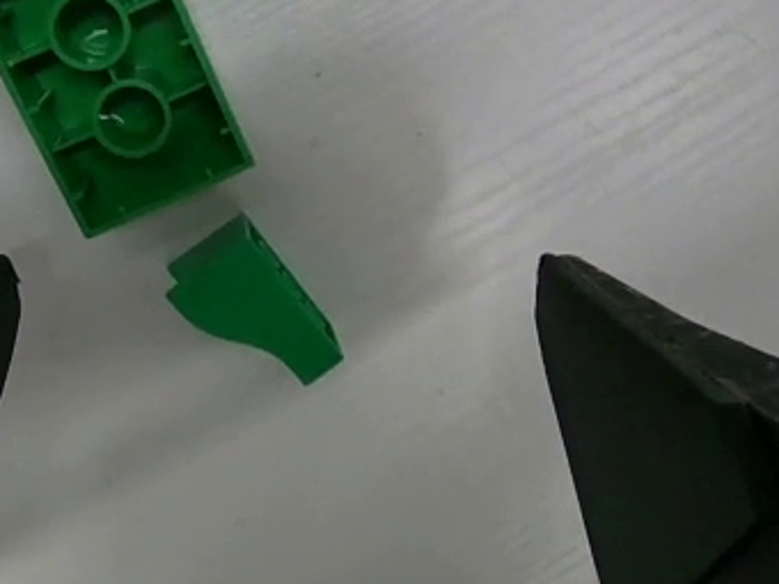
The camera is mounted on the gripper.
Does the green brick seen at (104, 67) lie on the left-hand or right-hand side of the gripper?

Left, I think.

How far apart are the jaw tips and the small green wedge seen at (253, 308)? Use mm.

It measures 20 mm.

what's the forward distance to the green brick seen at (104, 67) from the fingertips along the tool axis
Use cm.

Around 2.4 cm forward.

